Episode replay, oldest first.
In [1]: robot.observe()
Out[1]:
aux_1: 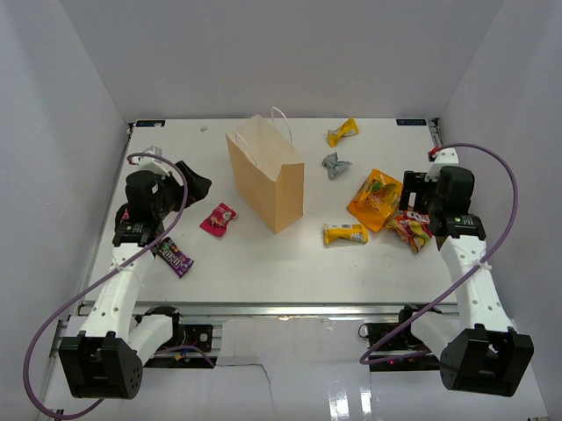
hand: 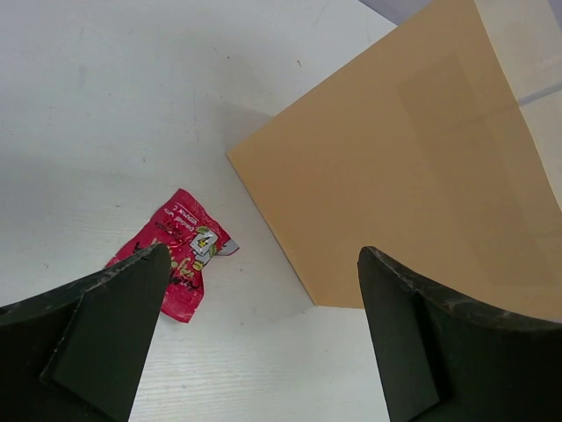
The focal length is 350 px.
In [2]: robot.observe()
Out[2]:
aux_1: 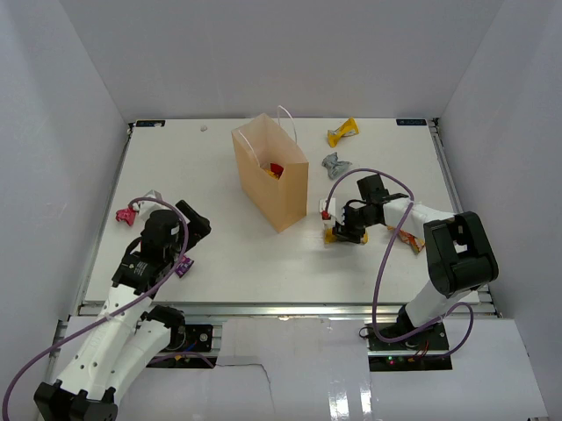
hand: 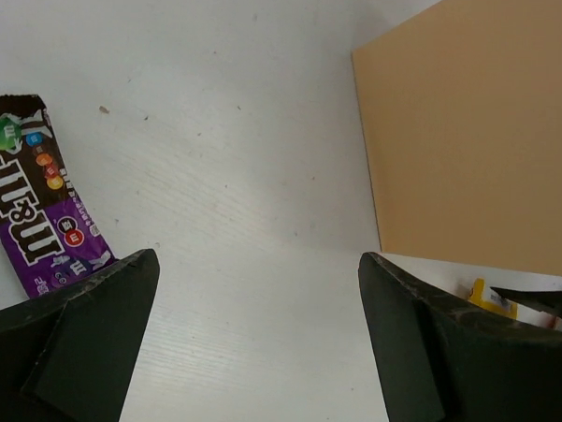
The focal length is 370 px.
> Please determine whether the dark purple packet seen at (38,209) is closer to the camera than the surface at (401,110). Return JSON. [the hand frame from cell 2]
{"answer": true}
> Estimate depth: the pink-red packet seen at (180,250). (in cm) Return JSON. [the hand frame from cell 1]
{"answer_cm": 33.1}
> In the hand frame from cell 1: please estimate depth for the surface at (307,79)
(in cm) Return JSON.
{"answer_cm": 47.5}
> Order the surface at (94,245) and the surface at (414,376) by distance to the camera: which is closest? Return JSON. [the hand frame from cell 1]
{"answer": "surface at (414,376)"}
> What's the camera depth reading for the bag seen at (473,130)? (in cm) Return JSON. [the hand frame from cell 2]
{"answer_cm": 27.5}
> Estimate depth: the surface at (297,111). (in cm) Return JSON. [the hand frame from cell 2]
{"answer_cm": 33.9}
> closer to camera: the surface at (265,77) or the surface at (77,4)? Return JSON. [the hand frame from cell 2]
{"answer": "surface at (77,4)"}
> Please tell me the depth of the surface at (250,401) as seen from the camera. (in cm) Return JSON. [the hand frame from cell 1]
{"answer_cm": 35.1}
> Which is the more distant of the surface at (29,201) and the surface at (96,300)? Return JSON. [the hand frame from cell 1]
{"answer": "surface at (29,201)"}
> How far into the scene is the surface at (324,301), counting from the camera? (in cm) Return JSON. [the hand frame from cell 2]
{"answer_cm": 35.6}
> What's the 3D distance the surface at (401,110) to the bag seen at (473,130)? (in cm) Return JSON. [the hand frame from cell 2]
{"answer_cm": 7.2}
